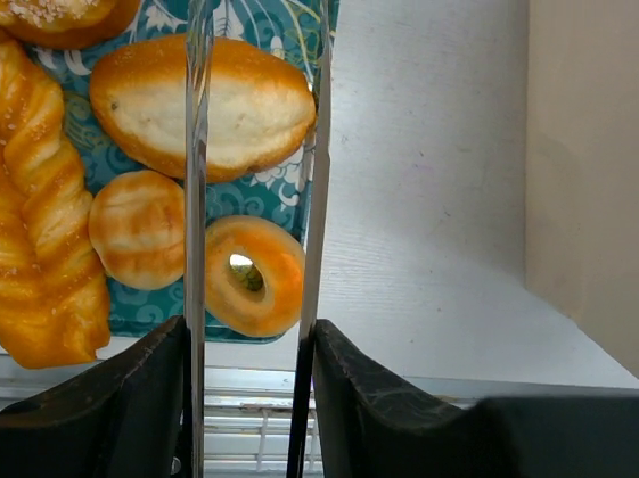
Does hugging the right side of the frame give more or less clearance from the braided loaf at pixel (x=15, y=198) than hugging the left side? More
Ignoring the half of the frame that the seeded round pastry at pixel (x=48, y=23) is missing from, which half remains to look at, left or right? Left
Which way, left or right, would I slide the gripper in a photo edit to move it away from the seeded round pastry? Right
